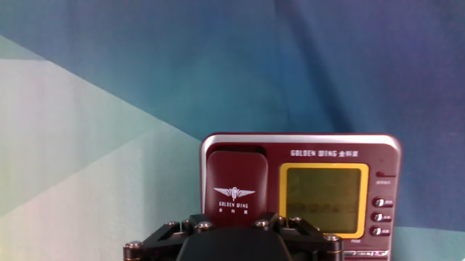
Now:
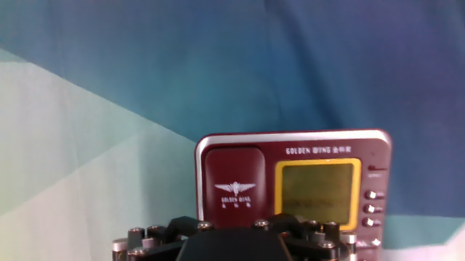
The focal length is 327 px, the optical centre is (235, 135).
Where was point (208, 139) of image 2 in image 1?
[213, 138]
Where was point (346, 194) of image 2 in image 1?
[353, 200]
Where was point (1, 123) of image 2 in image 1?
[17, 117]
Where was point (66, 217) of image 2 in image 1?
[73, 212]
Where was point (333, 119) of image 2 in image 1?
[341, 123]
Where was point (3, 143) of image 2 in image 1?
[18, 136]
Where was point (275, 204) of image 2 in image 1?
[280, 207]
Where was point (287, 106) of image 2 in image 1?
[296, 110]
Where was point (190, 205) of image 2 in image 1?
[195, 205]
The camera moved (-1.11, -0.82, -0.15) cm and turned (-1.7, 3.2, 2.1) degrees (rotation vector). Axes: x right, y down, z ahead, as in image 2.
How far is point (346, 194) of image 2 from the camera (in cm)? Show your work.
Match in image 1: (353, 200)
Lens distortion: small
With the camera's turn undone = (353, 200) rotated by (1.7, -3.2, -2.1) degrees = (334, 185)
Parallax in x = 334 − 346 = -12 px
Pixels from centre = 334 − 235 = 99 px
Depth = (focal length × move right − pixels from centre × move ahead) ÷ parallax = (327 × (-1.11) − 99 × (-0.15)) ÷ (-12) = (-362.97 − (-14.85)) ÷ (-12) = -348.12 ÷ (-12) = 29.0 cm
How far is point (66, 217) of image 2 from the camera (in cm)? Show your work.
Match in image 1: (73, 212)
Lens distortion: small
With the camera's turn undone = (73, 212) rotated by (1.7, -3.2, -2.1) degrees = (54, 210)
Parallax in x = 54 − 66 = -12 px
Pixels from centre = 54 − 235 = -181 px
Depth = (focal length × move right − pixels from centre × move ahead) ÷ parallax = (327 × (-1.11) − (-181) × (-0.15)) ÷ (-12) = (-362.97 − 27.15) ÷ (-12) = -390.12 ÷ (-12) = 32.5 cm
